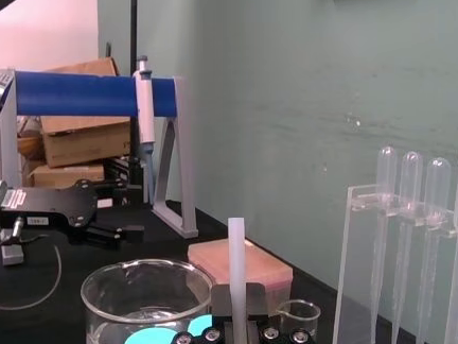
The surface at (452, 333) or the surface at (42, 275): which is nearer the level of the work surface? the surface at (42, 275)
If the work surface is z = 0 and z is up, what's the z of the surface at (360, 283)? ~4.3 inches
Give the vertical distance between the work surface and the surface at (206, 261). ~1.9 inches
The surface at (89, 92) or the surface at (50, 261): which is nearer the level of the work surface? the surface at (50, 261)
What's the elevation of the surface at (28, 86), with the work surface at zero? ~9.7 inches
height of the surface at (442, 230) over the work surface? ~7.0 inches
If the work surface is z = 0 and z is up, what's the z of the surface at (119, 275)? ~4.4 inches
